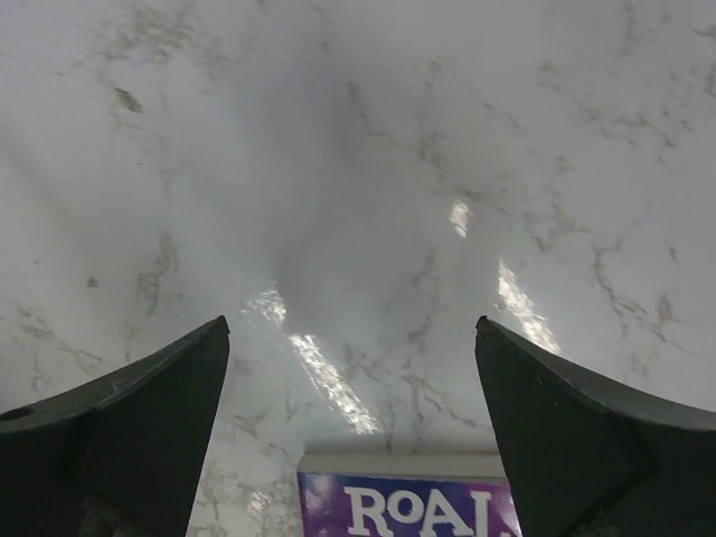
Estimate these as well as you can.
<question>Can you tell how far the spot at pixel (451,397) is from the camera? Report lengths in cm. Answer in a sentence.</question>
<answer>The distance from the camera to the spot at pixel (451,397) is 18.5 cm.</answer>
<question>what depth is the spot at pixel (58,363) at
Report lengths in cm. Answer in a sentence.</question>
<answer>The spot at pixel (58,363) appears at a camera distance of 20.4 cm.</answer>
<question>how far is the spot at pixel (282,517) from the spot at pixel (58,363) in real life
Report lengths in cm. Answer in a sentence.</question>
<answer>The 3D distance between the spot at pixel (58,363) and the spot at pixel (282,517) comes to 12.8 cm.</answer>
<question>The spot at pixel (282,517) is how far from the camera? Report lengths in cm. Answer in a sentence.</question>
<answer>From the lens, the spot at pixel (282,517) is about 20.7 cm away.</answer>
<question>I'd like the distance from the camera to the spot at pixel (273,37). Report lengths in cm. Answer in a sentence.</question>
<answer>The distance between the camera and the spot at pixel (273,37) comes out to 16.4 cm.</answer>
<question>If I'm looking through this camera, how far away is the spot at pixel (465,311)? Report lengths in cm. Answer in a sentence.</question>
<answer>Along the camera's viewing axis, the spot at pixel (465,311) is 17.7 cm out.</answer>
